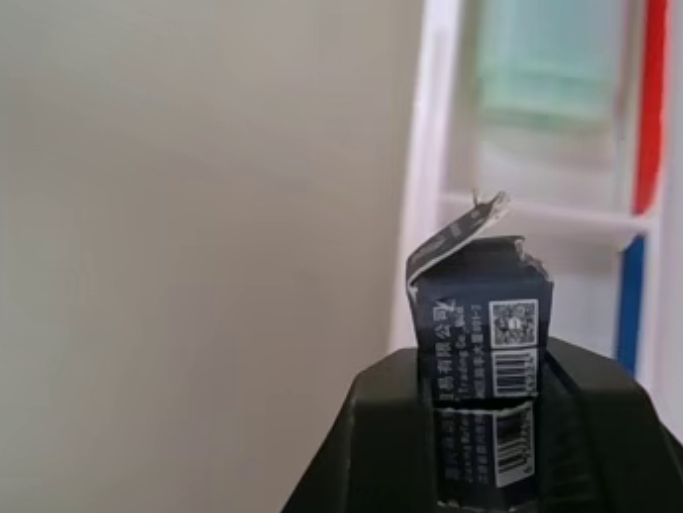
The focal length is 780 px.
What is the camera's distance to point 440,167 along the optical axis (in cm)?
14.3

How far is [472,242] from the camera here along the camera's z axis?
9.0 cm

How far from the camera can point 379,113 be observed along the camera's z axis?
0.487ft

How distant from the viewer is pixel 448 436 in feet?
0.284

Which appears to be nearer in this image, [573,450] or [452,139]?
[573,450]

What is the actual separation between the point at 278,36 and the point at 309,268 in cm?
4.5

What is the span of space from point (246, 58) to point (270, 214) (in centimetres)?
3.0

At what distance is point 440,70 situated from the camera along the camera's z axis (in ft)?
0.481

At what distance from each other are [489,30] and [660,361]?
0.224 feet

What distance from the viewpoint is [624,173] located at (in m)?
0.140

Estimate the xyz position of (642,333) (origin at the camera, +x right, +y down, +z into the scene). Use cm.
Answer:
(5.3, 1.4, 13.4)

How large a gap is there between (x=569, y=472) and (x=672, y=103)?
0.319 feet

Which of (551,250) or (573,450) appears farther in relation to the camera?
(551,250)

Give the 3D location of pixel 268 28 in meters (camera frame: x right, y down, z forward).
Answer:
(-0.014, -0.042, 0.151)

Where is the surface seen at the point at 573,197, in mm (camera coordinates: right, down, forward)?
(42, -11, 140)

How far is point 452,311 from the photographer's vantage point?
8.5 cm

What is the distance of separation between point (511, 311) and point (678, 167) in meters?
0.079

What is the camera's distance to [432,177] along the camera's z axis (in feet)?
0.469

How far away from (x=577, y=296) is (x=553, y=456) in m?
0.063

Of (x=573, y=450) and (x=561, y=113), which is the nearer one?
(x=573, y=450)

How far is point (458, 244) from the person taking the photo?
0.088 metres
